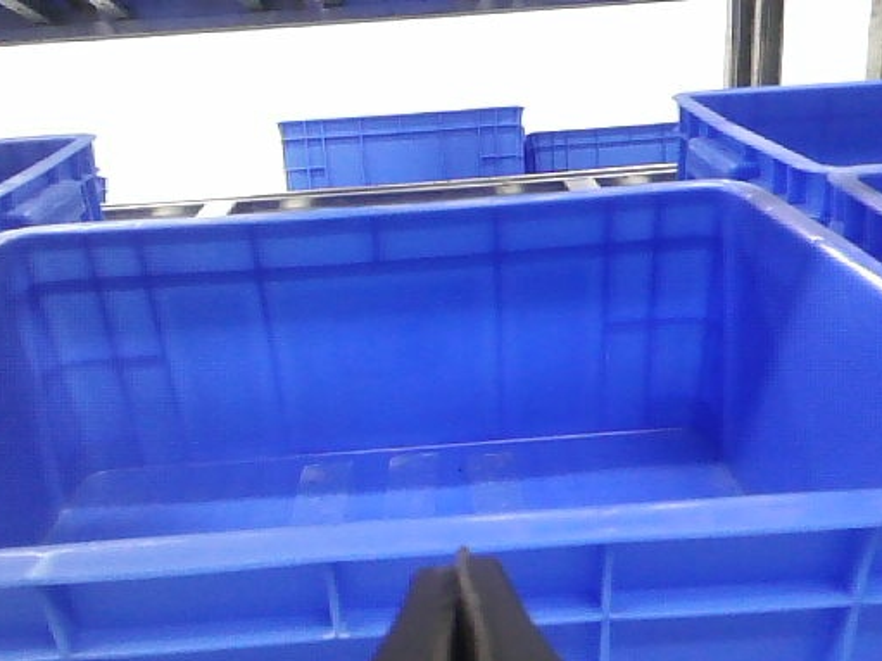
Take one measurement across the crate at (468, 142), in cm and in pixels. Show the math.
Actual span ~ 39.6 cm
Opposite edges: (283, 156), (523, 140)
Apparent span = sqrt((523 - 283)**2 + (156 - 140)**2) = 241 px
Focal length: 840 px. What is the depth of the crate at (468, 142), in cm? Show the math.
Distance = focal length * actual span / apparent span = 840 * 39.6 / 241 = 138.0 cm
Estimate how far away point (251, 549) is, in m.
0.204
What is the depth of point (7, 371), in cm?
45.5
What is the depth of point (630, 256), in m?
0.490
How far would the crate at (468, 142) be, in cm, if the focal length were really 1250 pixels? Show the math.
Distance = focal length * actual span / apparent span = 1250 * 39.6 / 241 = 205.4 cm
